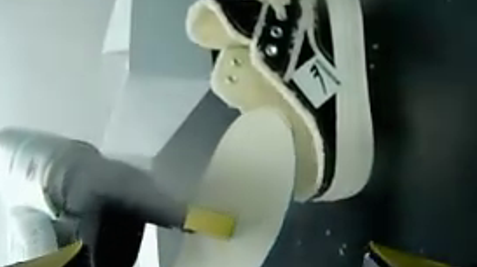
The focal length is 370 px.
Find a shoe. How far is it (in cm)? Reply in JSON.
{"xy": [287, 41], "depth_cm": 28.4}
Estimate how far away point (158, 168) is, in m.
0.859
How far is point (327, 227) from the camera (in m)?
0.329
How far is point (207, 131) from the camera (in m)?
0.611
